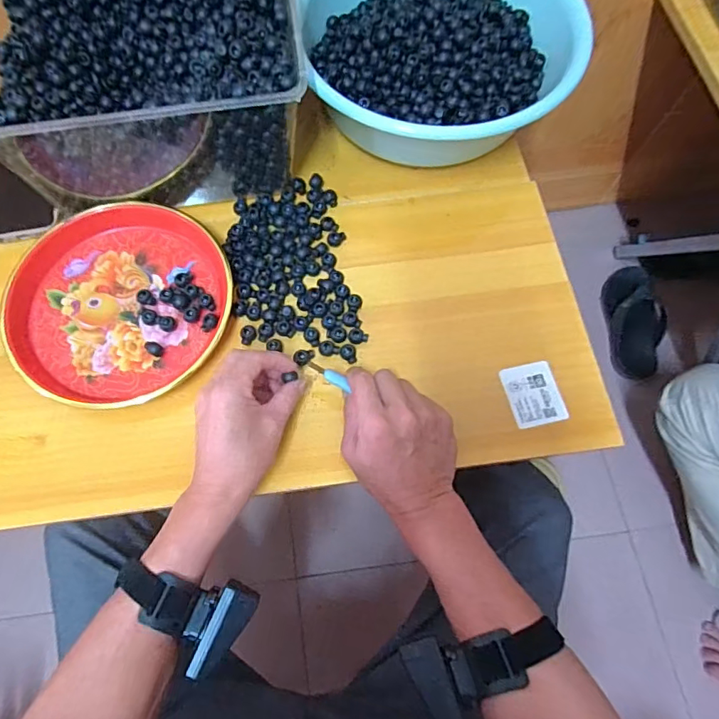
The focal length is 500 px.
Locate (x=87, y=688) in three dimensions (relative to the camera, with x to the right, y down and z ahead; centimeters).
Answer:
(-16.9, 20.4, 29.0)

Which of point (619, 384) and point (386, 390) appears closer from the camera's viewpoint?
point (386, 390)

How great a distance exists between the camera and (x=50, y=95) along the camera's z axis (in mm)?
448

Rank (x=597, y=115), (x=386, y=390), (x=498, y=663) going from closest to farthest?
(x=498, y=663) → (x=386, y=390) → (x=597, y=115)

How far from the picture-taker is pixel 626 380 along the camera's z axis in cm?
97.6

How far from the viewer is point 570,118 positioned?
847 mm

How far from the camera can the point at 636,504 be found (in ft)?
2.975

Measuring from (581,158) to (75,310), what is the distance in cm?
86.9

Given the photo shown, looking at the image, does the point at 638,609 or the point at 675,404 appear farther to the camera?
the point at 638,609

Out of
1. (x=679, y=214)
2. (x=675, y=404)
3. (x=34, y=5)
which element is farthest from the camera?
(x=679, y=214)

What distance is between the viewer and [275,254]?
1.659ft

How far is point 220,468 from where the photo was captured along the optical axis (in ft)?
1.234

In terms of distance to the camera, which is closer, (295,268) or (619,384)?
(295,268)

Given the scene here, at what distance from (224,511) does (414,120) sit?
40.9 cm

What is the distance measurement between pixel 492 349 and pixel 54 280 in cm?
44.4

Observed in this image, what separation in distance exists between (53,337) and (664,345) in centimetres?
99.7

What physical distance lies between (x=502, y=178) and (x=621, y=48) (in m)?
0.350

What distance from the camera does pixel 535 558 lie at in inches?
21.76

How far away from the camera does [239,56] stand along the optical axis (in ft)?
1.414

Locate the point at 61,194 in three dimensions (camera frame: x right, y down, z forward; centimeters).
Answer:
(-29.9, -16.4, 47.6)

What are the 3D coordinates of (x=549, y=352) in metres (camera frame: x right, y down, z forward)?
(0.177, -0.006, 0.495)

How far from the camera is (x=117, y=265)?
1.632 ft

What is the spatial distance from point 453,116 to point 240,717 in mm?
625
